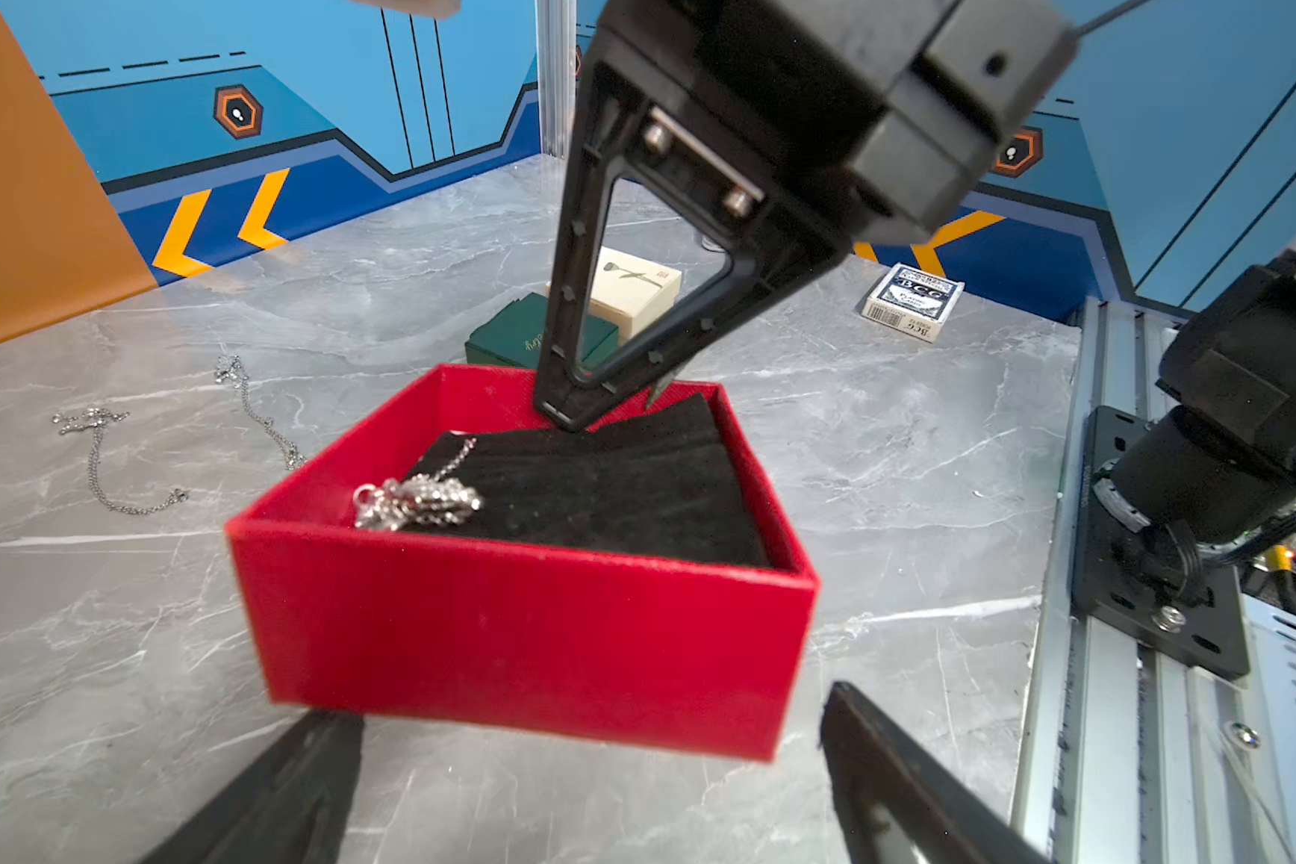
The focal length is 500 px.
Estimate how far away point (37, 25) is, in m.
0.39
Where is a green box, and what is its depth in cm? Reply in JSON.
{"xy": [503, 343], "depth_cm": 37.3}
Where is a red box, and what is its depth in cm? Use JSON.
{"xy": [618, 647], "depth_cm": 7.0}
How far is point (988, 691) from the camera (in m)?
0.25
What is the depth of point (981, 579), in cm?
29.1
